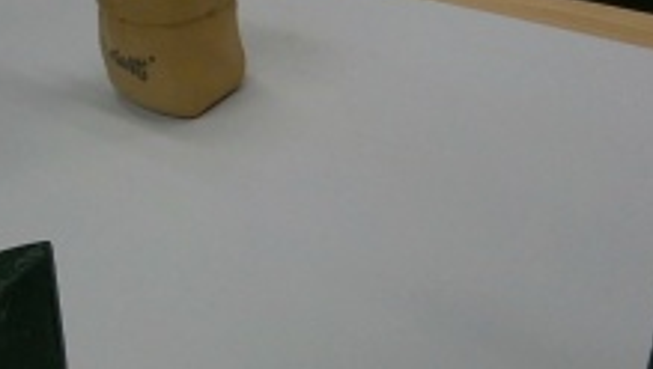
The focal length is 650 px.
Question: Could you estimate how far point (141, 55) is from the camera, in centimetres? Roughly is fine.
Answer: 35

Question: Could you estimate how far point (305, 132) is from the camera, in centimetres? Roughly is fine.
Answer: 36

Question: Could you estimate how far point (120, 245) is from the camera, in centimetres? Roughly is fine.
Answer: 29

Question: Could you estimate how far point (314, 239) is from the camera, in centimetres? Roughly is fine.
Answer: 29

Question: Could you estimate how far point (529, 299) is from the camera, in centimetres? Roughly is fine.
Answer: 26

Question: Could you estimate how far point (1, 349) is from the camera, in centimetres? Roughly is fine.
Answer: 7

